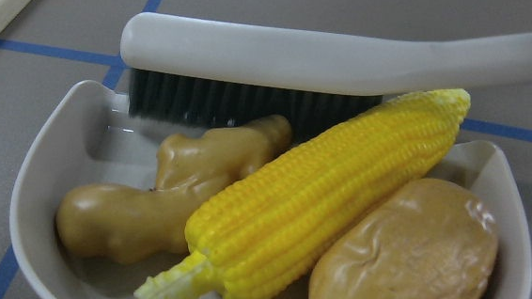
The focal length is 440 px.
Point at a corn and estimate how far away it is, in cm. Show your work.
Position in the image: (261, 233)
Edge pixels: (275, 159), (334, 241)
Span in the image = √((334 - 275)² + (241 - 159)²) = 101 px
Real span ≈ 4.4 cm
Depth = focal length · real span / span in the image = 440 · 4.4 / 101 = 19.2 cm
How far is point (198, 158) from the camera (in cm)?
20.6
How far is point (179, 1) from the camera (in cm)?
34.3
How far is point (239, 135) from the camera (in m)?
0.214
